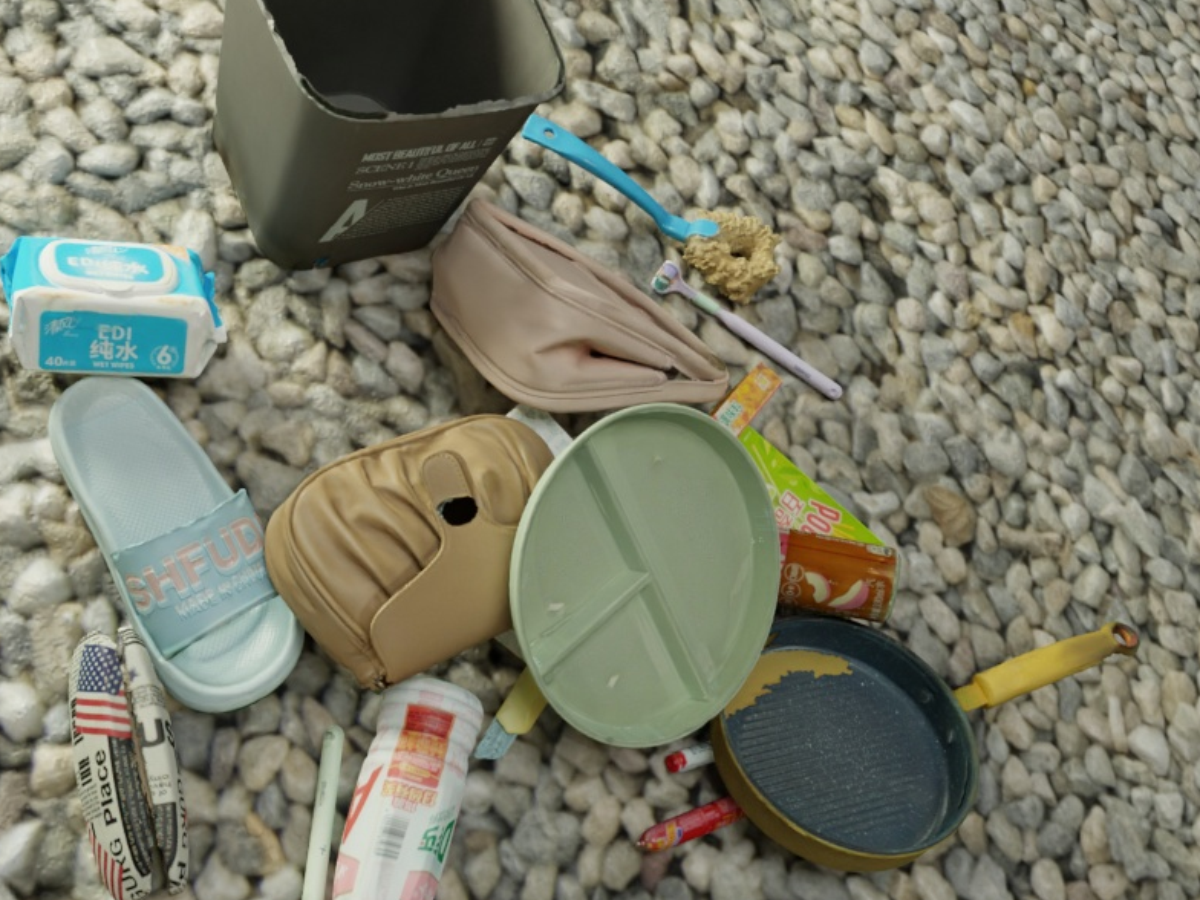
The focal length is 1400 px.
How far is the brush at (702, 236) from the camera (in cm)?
117.5
